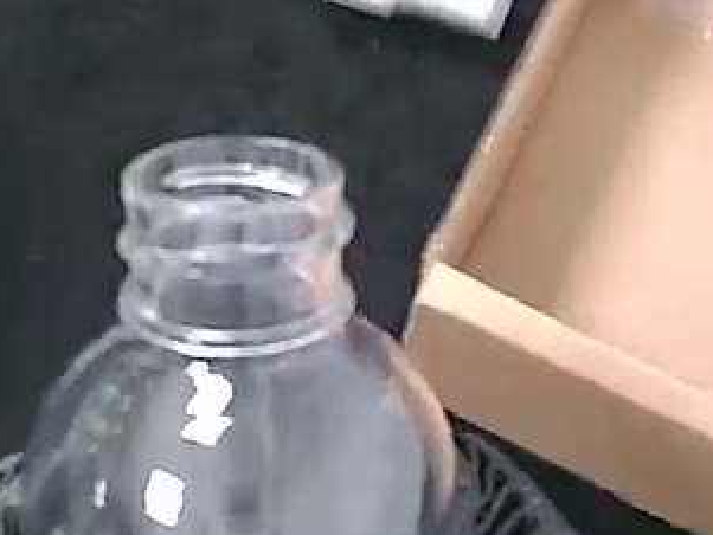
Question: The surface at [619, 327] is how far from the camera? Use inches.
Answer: 8.9 inches

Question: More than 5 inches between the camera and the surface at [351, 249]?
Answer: Yes

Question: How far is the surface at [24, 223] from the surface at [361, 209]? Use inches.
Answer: 2.9 inches

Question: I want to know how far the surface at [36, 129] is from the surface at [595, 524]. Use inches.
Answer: 5.8 inches

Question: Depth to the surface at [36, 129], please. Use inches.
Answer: 9.4 inches

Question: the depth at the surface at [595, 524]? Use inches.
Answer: 8.3 inches

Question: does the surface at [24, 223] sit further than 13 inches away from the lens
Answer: No

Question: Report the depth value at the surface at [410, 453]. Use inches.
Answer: 5.1 inches

